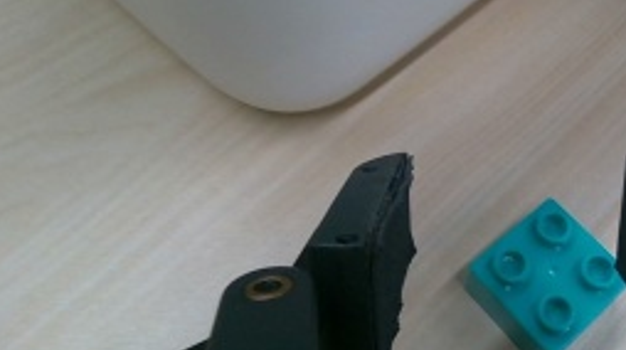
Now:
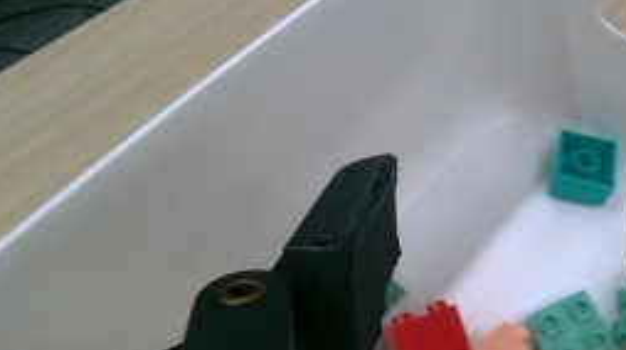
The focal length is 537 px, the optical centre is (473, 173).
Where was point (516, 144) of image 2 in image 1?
out of view
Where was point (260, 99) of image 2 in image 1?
out of view
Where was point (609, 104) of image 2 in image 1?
out of view
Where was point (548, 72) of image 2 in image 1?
out of view
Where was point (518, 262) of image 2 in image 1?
out of view
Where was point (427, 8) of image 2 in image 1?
out of view
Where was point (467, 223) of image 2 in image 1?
out of view
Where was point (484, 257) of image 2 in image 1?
out of view
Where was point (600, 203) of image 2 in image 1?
out of view
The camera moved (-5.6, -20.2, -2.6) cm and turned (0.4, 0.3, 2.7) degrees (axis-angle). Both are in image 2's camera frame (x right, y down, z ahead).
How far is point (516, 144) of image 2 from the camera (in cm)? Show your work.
Same point in image 1: out of view, so can't triangulate
Estimated depth ~ 31.1 cm
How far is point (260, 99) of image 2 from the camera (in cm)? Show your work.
Same point in image 1: out of view, so can't triangulate
Estimated depth ~ 16.7 cm
